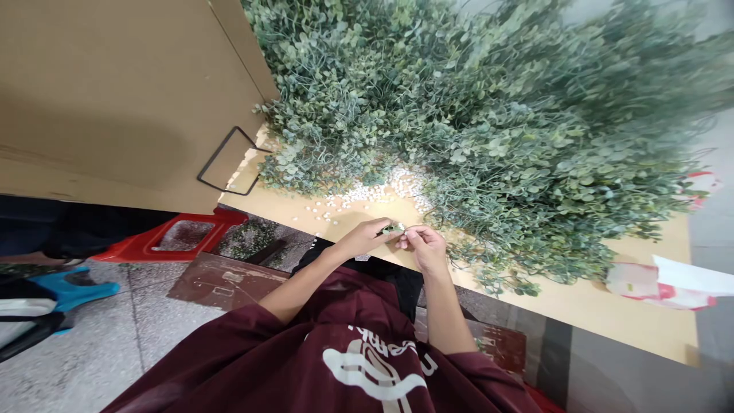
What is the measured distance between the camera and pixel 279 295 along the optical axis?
32.2cm

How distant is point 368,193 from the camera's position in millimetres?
413

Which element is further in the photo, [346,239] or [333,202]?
[333,202]

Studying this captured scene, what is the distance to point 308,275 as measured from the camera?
32.6 cm

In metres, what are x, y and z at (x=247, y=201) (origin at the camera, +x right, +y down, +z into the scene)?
(-0.236, -0.015, 0.386)

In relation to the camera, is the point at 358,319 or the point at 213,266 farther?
the point at 213,266

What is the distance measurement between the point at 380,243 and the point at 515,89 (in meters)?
0.396

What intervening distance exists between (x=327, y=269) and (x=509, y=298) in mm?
406

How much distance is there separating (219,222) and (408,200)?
1.007 m

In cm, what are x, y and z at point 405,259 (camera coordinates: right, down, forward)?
(9.8, 14.7, 38.5)

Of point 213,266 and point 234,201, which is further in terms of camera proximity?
point 213,266

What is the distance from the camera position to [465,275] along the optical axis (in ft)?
1.290

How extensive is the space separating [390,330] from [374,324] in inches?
1.66

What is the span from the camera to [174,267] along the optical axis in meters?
1.055

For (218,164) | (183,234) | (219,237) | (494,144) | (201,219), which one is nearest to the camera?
(494,144)

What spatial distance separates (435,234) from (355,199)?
0.617ft

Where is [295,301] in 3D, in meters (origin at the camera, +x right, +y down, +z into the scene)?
(-0.112, 0.222, 0.321)

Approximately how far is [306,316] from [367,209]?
319mm

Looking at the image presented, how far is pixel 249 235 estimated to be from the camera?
108.1cm

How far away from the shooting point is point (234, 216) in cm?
102.7

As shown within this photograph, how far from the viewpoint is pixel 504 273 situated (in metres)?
0.406

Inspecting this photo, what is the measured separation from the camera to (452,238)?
16.38 inches

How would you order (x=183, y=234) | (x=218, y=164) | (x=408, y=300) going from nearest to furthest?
(x=218, y=164), (x=408, y=300), (x=183, y=234)
